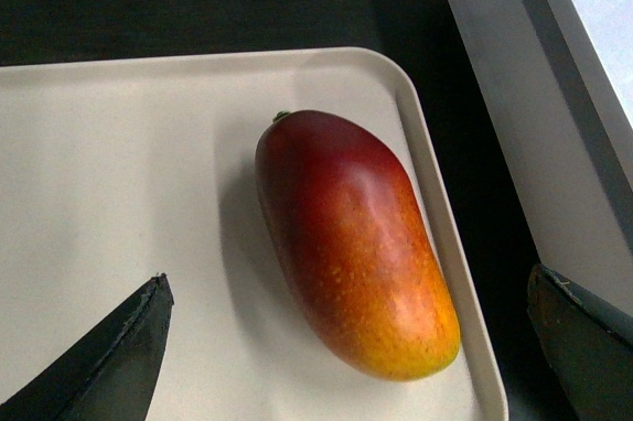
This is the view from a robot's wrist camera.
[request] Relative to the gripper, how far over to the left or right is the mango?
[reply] 0.7 centimeters to the right, approximately.
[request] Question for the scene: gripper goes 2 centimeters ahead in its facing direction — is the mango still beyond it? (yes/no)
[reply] Yes
